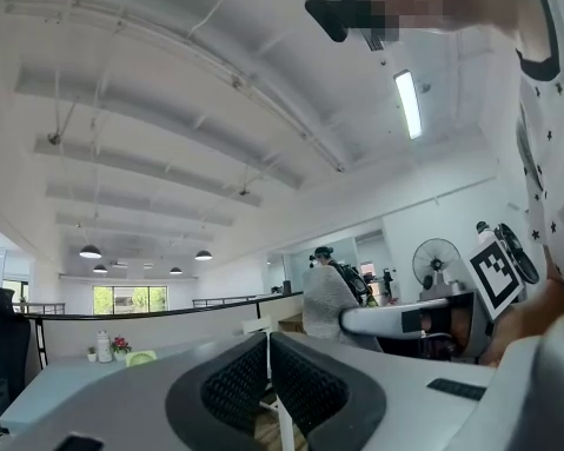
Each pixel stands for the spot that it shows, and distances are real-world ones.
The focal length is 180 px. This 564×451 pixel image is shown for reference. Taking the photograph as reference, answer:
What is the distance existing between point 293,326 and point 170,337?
1.310 meters

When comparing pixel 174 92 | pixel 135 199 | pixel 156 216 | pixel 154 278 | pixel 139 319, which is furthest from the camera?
pixel 154 278

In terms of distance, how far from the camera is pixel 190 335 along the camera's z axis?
110.3 cm

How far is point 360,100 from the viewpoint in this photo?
2.371 metres

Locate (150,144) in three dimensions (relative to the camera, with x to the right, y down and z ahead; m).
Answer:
(-2.331, -1.545, 2.618)

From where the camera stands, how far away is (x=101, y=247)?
410.8 centimetres

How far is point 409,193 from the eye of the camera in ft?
10.025

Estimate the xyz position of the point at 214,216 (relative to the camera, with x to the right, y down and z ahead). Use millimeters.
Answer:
(-2171, -335, 5535)

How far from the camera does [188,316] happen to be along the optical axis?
3.821ft

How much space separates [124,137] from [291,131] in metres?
2.849

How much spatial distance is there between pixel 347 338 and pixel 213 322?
1.492 m

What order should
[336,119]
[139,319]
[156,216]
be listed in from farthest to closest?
[156,216] → [336,119] → [139,319]

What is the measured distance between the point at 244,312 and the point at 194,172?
11.019 feet

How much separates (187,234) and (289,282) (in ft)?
12.854

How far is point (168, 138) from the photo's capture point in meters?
2.629

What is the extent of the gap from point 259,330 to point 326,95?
3137 mm

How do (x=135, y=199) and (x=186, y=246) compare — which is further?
(x=186, y=246)

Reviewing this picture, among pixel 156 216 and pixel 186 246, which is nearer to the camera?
pixel 156 216

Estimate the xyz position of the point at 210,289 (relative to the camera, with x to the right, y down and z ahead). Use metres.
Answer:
(-2.437, 2.148, 5.474)

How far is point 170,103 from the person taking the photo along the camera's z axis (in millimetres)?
2025

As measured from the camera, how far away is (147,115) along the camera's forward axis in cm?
194.8

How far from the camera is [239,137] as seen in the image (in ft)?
9.741
